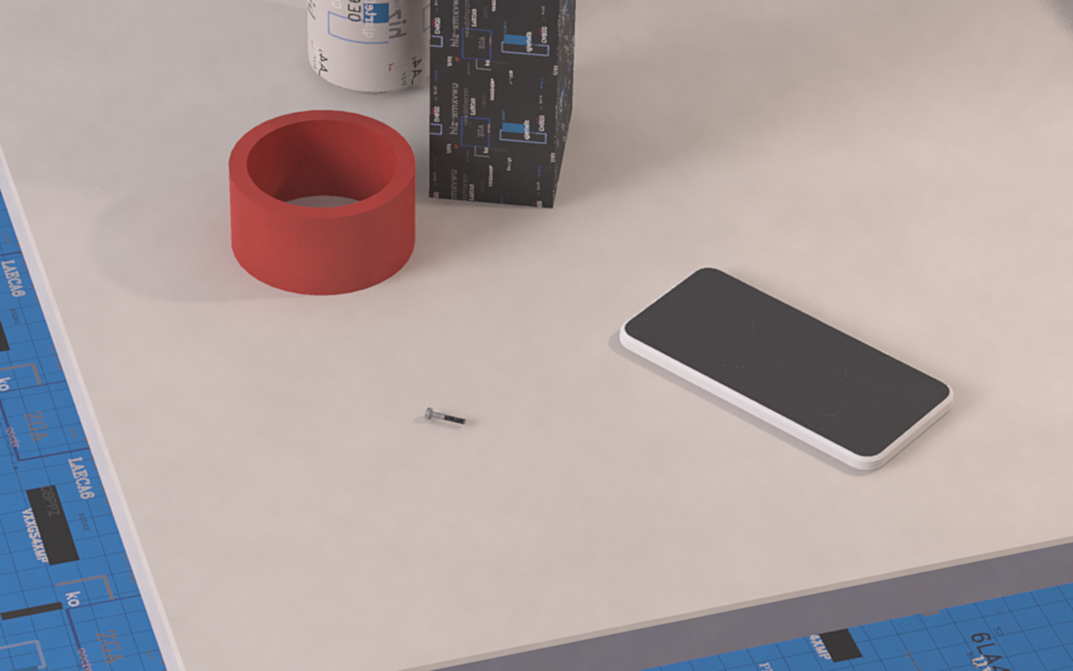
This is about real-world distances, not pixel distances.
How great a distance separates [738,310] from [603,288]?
0.239 feet

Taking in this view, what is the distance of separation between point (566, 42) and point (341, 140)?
126mm

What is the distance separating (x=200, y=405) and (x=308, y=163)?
0.587ft

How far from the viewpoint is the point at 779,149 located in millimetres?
2012

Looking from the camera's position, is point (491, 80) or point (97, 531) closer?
point (491, 80)

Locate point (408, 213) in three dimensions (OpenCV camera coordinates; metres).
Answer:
(-0.064, -0.061, 1.910)

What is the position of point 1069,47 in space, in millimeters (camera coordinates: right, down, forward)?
(294, -159, 2095)

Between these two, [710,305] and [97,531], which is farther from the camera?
[97,531]

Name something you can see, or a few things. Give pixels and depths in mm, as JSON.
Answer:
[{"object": "phone", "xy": [787, 367], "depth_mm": 1853}]

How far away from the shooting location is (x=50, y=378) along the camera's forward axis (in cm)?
314.4

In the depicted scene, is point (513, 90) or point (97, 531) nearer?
point (513, 90)

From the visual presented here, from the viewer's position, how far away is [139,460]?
5.907 feet

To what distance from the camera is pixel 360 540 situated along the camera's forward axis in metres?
1.76

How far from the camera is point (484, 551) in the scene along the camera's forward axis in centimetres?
175.4

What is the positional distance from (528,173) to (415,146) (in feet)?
0.27

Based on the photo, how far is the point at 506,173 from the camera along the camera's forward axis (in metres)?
1.96

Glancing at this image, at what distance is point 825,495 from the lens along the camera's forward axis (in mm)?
1791

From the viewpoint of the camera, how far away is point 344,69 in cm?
203.0
